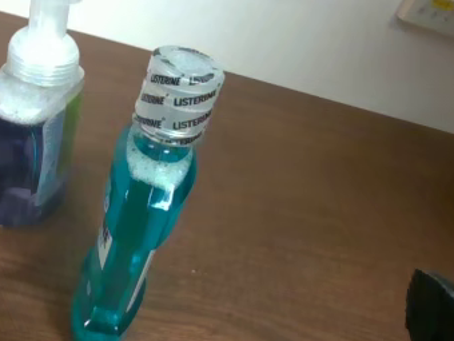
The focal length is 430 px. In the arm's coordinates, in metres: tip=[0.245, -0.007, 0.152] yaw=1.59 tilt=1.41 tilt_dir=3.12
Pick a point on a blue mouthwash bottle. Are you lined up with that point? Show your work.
Blue mouthwash bottle: pixel (152, 169)
Going straight down, the gripper lands: below the picture
Gap right in the picture ≈ 0.003 m
Gap up in the picture ≈ 0.087 m
Picture right, in the arm's axes = (cos(yaw), sin(yaw)) = (cos(1.59), sin(1.59)) = (-0.019, 1.000)
Picture up, in the arm's axes = (-sin(yaw), cos(yaw)) = (-1.000, -0.019)
Move = gap right × picture right + gap up × picture up = 0.003 × (-0.019, 1.000) + 0.087 × (-1.000, -0.019) = (-0.087, 0.001) m
Target = tip + move = (0.245, -0.007) + (-0.087, 0.001) = (0.158, -0.006) m
Length of the move = √((-0.087)² + 0.001²) = 0.087 m
Lined up (within 0.02 m)? 0.087 ≥ 0.02, so no
